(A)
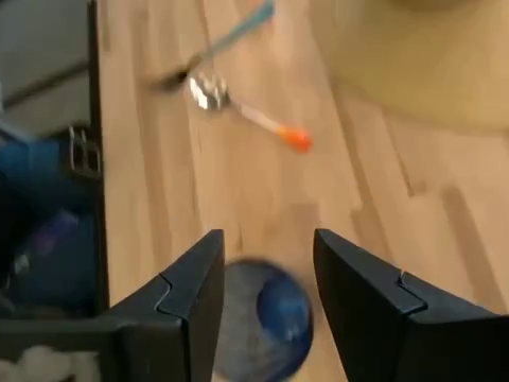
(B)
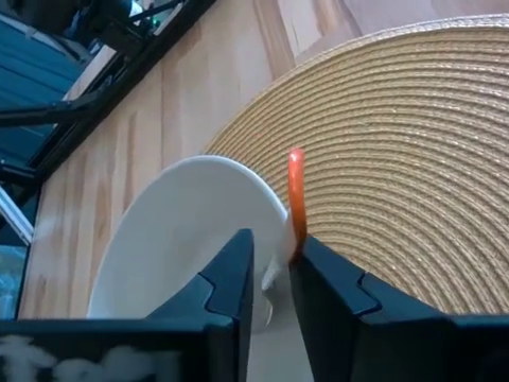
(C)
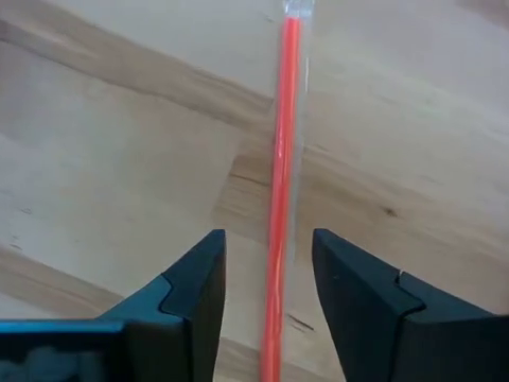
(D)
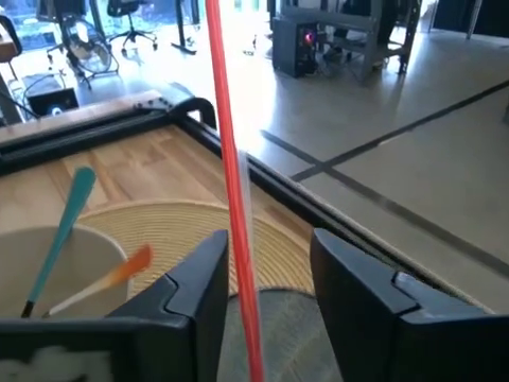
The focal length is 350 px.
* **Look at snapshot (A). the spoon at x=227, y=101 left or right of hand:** left
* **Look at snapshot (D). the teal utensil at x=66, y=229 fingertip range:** 23.0 centimeters
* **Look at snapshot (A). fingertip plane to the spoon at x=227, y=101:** 34.1 centimeters
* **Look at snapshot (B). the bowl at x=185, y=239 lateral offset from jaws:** left 5.3 centimeters
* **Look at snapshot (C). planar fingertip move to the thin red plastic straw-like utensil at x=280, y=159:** right 0.3 centimeters, then up 1.8 centimeters
